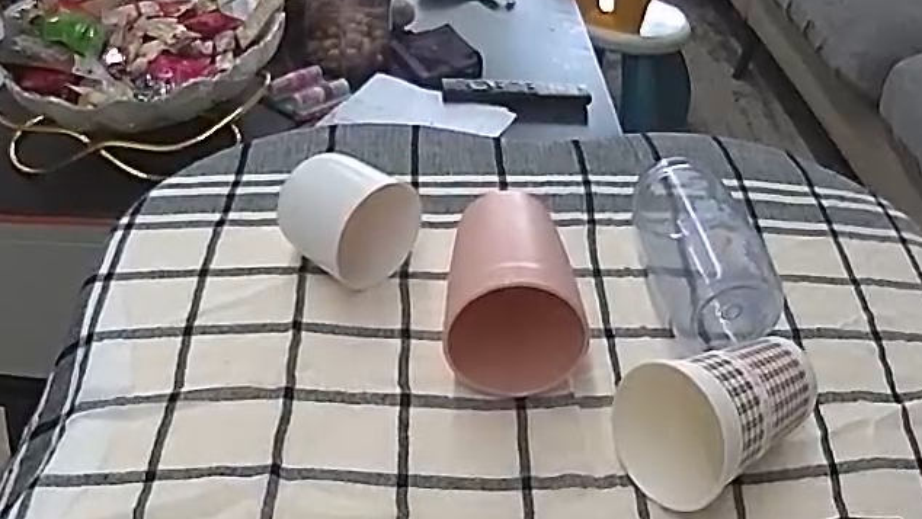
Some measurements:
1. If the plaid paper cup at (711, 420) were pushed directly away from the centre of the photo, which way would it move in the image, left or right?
right
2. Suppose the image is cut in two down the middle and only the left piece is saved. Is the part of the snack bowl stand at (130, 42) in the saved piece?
yes
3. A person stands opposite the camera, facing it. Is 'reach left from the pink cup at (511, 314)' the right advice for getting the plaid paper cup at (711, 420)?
yes
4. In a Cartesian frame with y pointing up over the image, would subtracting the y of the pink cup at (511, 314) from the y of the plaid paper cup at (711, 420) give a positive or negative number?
negative
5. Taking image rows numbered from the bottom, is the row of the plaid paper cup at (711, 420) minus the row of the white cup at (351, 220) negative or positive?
negative
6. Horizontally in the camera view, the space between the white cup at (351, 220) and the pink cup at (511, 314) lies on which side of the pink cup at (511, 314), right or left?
left
